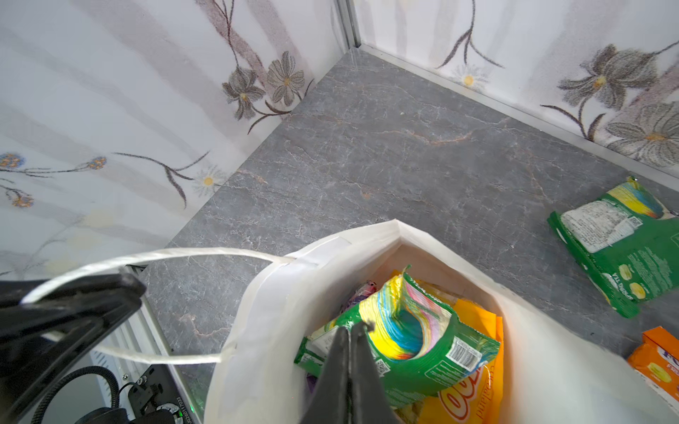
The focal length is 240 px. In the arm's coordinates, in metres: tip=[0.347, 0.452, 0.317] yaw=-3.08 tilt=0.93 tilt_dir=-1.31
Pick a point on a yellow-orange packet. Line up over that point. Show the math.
Yellow-orange packet: pixel (474, 385)
Spot straight below the gripper: (381, 331)
Error right in the picture ~ 0.075 m
Error up in the picture ~ -0.046 m
Picture right, in the arm's axes = (cos(yaw), sin(yaw)) = (cos(-3.08), sin(-3.08)) = (-0.998, -0.062)
Picture up, in the arm's axes = (-sin(yaw), cos(yaw)) = (0.062, -0.998)
Move = error right * picture right + error up * picture up = 0.075 * (-0.998, -0.062) + (-0.046) * (0.062, -0.998) = (-0.078, 0.041) m
New position = tip + move = (0.347, 0.452) + (-0.078, 0.041) = (0.269, 0.493) m
Distance to move = sqrt((-0.078)**2 + 0.041**2) = 0.088 m
Lined up already (within 0.02 m)? 0.088 >= 0.02, so no
